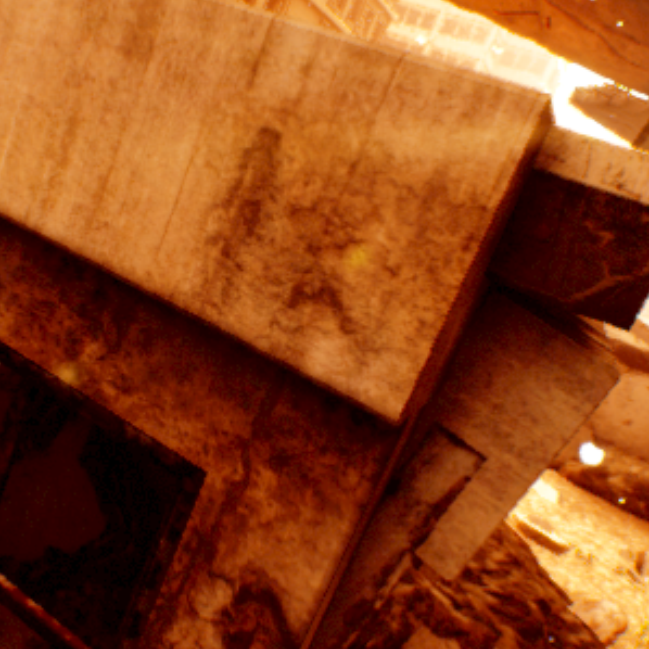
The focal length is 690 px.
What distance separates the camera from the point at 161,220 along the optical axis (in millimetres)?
1580

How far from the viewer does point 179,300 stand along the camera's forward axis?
1580mm

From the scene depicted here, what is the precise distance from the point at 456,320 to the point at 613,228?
35cm

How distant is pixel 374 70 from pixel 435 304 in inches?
18.9

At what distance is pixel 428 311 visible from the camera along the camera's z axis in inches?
54.9

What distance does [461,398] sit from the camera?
1851 mm

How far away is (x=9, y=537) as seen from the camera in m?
3.23

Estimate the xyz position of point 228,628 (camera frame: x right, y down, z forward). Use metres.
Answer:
(-0.25, 0.76, 1.74)

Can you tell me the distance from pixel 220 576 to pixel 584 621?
18.3 feet

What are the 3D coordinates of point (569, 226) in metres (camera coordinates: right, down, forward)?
(0.49, -0.20, 1.51)

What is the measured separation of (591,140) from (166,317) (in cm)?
104

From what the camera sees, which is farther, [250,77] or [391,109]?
[250,77]

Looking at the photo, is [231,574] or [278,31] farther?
[231,574]

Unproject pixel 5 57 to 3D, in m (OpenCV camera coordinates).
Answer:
(-0.84, -0.70, 1.70)

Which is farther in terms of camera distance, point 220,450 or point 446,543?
point 446,543

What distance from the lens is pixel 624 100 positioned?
12.2m

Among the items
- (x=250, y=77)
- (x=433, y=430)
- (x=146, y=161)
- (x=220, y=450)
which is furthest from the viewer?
(x=433, y=430)

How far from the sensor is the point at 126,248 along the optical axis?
5.31 ft

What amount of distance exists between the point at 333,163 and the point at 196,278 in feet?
1.32

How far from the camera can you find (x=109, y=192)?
1.62 metres

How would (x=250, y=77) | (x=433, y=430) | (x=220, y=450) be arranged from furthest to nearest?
(x=433, y=430) → (x=220, y=450) → (x=250, y=77)

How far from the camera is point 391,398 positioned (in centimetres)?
143

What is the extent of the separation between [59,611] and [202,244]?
2.56 m
